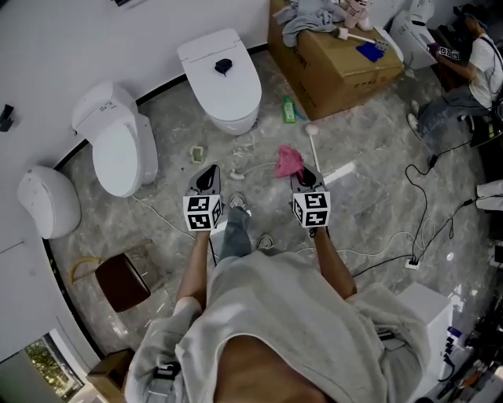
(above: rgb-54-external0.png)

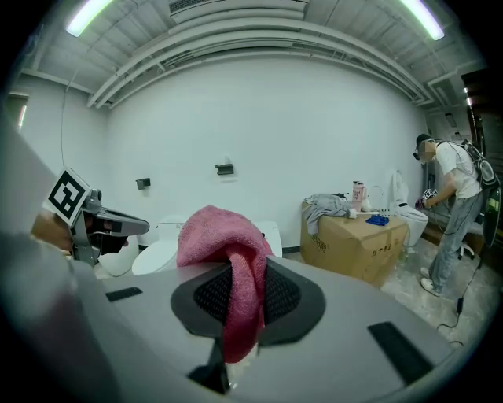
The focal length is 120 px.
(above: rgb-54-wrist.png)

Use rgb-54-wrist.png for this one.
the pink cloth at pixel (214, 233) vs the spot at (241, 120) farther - the spot at (241, 120)
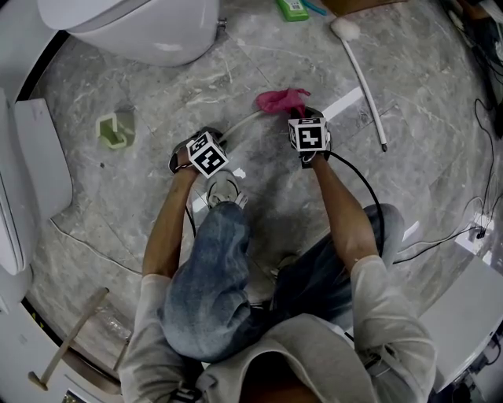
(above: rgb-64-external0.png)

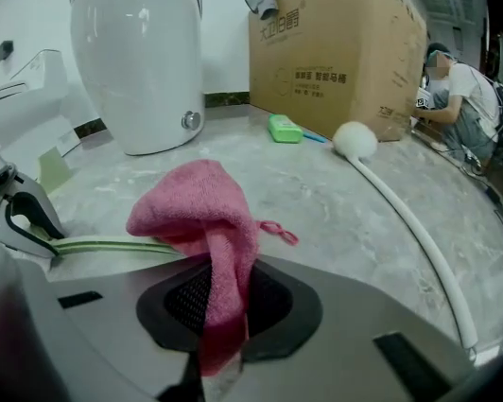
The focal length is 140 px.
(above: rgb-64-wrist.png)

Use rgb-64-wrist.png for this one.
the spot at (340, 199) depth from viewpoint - 215 mm
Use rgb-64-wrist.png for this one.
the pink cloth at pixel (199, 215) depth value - 87 mm
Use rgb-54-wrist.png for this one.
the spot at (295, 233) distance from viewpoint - 1302 mm
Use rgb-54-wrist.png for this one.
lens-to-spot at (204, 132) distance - 1083 mm
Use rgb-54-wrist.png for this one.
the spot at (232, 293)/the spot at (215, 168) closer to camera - the spot at (232, 293)
